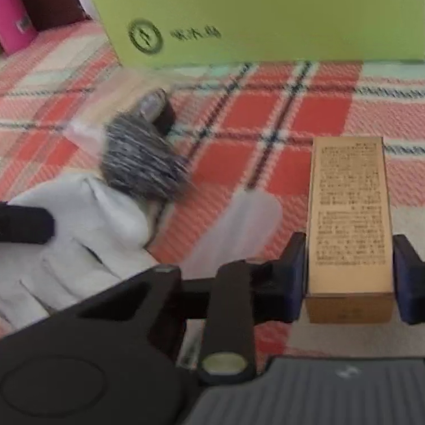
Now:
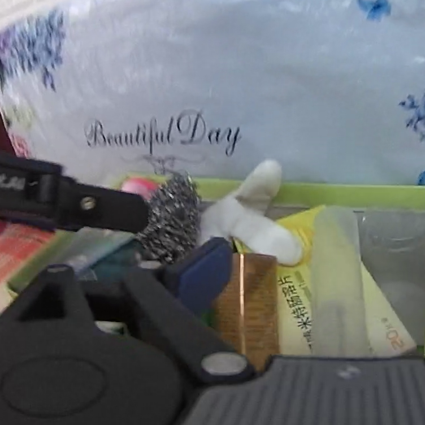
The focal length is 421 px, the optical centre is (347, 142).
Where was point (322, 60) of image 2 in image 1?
out of view
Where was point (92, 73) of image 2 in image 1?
out of view
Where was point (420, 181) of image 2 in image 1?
out of view
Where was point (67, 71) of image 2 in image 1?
out of view
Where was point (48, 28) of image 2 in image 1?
out of view
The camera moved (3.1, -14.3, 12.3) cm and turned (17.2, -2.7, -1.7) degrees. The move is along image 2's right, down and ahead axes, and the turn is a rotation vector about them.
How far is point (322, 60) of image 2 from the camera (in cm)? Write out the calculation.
Match in image 1: out of view, so can't triangulate
Depth ~ 25.7 cm
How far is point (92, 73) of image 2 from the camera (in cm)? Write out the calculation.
Match in image 1: out of view, so can't triangulate
Depth ~ 30.5 cm
